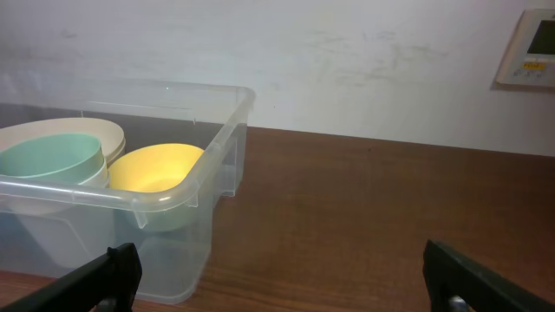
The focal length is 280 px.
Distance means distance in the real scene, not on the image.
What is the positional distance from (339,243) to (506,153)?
0.485 meters

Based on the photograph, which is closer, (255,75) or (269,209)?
(269,209)

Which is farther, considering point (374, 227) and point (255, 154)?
point (255, 154)

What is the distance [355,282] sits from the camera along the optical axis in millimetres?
292

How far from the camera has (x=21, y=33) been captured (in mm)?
611

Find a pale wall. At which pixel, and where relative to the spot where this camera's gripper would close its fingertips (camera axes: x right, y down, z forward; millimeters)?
(348, 60), offset (143, -219, 452)

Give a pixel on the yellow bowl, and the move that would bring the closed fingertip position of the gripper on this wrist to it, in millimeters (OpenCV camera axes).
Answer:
(156, 169), offset (-161, -15, 287)

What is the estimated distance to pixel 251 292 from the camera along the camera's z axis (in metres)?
0.277

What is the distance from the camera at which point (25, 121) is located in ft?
1.496

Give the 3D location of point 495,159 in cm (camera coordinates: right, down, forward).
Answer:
(44.0, 0.8, 55.6)

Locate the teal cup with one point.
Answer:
(48, 160)

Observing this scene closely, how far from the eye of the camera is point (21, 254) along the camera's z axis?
0.875 ft

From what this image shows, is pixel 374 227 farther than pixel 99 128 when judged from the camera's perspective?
No

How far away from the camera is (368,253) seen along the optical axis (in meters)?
0.327

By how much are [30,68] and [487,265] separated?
93.3cm

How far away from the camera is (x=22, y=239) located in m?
0.248

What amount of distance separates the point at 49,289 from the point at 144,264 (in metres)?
0.191

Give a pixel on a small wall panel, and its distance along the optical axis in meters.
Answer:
(527,48), 0.484 meters

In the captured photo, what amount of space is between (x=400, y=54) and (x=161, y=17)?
47.1 centimetres

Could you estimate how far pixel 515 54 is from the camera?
491 mm

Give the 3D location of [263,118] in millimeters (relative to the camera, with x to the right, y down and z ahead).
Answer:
(-26, -82, 630)
